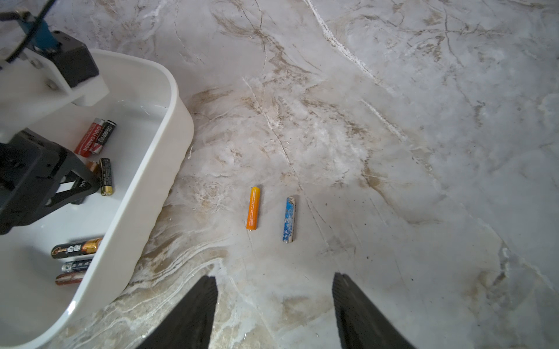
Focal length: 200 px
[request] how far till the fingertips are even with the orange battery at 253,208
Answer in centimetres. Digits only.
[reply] 10.8
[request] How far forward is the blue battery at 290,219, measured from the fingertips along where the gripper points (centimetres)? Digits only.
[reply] 9.8
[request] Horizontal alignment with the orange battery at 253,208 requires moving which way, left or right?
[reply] left
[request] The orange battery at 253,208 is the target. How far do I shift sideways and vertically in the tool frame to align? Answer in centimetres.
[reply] 2.5 to the left / 3.6 down
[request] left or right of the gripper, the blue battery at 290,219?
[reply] right
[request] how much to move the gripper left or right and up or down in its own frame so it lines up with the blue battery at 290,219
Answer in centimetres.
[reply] 1.4 to the right / 4.1 down
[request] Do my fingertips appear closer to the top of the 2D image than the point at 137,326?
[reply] yes
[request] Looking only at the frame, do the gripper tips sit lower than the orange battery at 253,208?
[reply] yes
